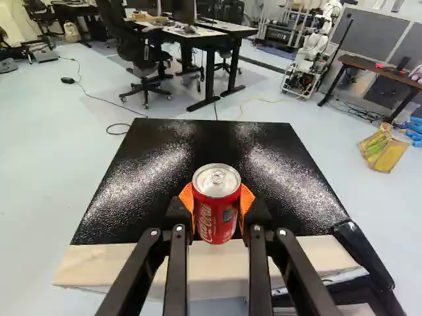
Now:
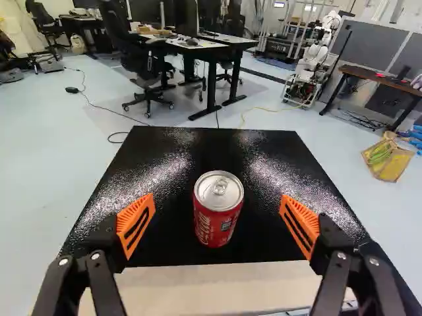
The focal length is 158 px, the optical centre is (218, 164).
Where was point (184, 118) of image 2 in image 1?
[183, 109]
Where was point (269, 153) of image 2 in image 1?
[263, 143]
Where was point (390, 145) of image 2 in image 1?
[386, 136]
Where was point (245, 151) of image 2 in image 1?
[241, 142]
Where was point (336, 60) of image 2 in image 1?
[336, 49]
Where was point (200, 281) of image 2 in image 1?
[200, 253]
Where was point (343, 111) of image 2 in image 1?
[341, 102]
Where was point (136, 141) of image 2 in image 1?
[139, 133]
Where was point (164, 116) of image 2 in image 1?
[162, 107]
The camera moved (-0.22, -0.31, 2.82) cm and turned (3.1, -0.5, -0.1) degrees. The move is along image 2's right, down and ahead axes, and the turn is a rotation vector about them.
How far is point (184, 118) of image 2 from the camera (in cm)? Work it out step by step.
Same point in image 1: (183, 109)
Lens distortion: small
Corrected for the turn = (183, 109) rotated by (-3.1, 0.5, 0.1) degrees = (185, 118)
Disparity in x = 185 − 184 = 1 px, too small to triangulate
Depth ≈ 203.4 cm
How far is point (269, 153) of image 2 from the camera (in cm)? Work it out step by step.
Same point in image 1: (263, 143)
Lens distortion: small
Corrected for the turn = (263, 143) rotated by (-3.1, 0.5, 0.1) degrees = (264, 152)
Disparity in x = 264 − 269 = -5 px, too small to triangulate
Depth ≈ 39.3 cm
